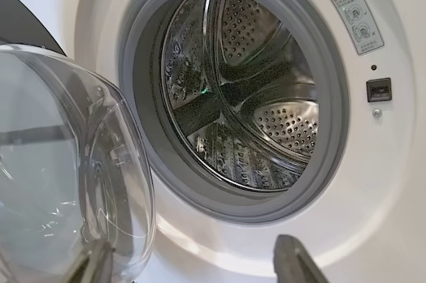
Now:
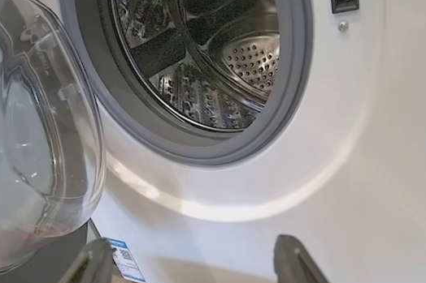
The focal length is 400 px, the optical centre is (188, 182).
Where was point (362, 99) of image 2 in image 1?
[393, 174]
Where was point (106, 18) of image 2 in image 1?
[155, 86]
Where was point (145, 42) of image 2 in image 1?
[184, 104]
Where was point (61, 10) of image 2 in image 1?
[120, 83]
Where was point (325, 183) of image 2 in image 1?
[358, 246]
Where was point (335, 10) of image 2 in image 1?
[370, 99]
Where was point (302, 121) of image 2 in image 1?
[337, 189]
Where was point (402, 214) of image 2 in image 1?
out of view
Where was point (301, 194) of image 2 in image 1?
[334, 254]
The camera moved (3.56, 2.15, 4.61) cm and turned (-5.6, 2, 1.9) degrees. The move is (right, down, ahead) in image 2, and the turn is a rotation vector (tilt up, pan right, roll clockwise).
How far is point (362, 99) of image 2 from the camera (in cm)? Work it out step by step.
Same point in image 1: (393, 174)
Lens distortion: small
Corrected for the turn = (393, 174) rotated by (5.6, -2, -1.9) degrees = (376, 129)
Parallax in y = 129 - 99 = 30 px
Pixels from centre = 129 - 182 = -53 px
Depth = (focal length * move down - pixels from centre * move ahead) / parallax = (400 * 2.15 - (-53) * 4.61) / 30 = (860 - (-244.33)) / 30 = 1104.33 / 30 = 36.8 cm
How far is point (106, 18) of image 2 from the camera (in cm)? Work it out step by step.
Same point in image 1: (155, 86)
Lens distortion: small
Corrected for the turn = (155, 86) rotated by (5.6, -2, -1.9) degrees = (136, 45)
Parallax in x = 136 - 106 = 30 px
Pixels from centre = 136 - 188 = -52 px
Depth = (focal length * move right - pixels from centre * move ahead) / parallax = (400 * 3.56 - (-52) * 4.61) / 30 = (1424 - (-239.72)) / 30 = 1663.72 / 30 = 55.5 cm
